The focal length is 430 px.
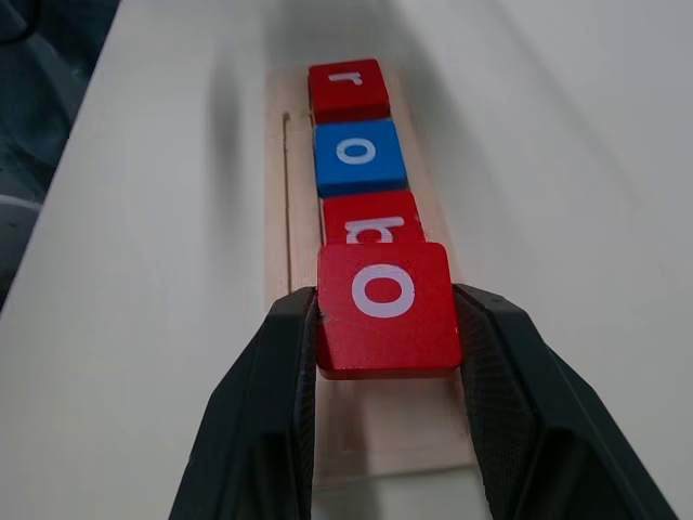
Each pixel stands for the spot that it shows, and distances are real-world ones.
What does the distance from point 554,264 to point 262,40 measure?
0.187 m

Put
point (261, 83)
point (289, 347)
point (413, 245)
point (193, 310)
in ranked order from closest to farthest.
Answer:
point (289, 347) → point (413, 245) → point (193, 310) → point (261, 83)

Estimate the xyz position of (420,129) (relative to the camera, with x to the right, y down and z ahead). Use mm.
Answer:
(34, -56, 181)

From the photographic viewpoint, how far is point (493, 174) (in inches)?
6.60

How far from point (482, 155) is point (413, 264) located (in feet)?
0.304

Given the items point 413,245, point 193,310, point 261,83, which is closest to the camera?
point 413,245

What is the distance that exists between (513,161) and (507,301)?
103 mm

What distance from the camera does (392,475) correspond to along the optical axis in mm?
104

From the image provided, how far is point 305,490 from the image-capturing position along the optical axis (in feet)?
0.237

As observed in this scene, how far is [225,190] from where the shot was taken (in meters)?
0.170

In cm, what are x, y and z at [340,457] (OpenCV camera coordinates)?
(0.0, 5.0, 10.6)

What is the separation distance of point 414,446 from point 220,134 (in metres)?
0.150

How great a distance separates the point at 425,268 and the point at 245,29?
20.2 centimetres

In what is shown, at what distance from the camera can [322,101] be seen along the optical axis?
0.156 meters

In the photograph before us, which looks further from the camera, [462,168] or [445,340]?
[462,168]

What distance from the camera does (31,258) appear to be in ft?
0.539

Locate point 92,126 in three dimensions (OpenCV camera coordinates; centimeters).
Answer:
(-12.0, -6.4, 20.3)

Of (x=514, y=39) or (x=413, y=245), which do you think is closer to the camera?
(x=413, y=245)

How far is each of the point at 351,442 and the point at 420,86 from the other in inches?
6.34

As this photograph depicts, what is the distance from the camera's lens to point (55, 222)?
17.3 centimetres

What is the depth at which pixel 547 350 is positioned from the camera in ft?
0.230

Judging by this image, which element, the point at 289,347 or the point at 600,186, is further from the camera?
the point at 600,186

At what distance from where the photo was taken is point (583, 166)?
170mm
